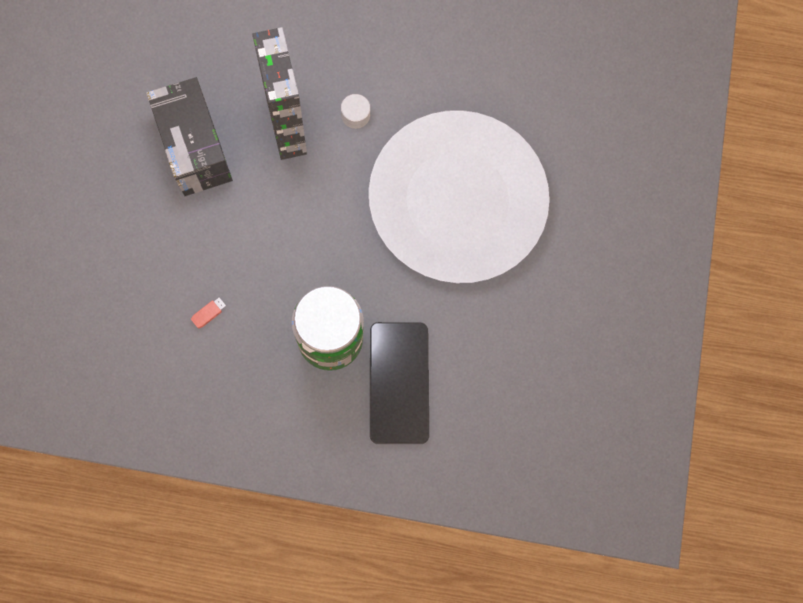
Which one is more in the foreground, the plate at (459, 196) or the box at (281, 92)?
the box
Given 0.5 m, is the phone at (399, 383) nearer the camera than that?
no
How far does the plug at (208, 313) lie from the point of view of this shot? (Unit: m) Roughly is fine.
about 1.2 m
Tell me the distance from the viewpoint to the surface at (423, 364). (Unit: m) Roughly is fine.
about 1.2 m
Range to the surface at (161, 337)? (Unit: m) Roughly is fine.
about 1.2 m
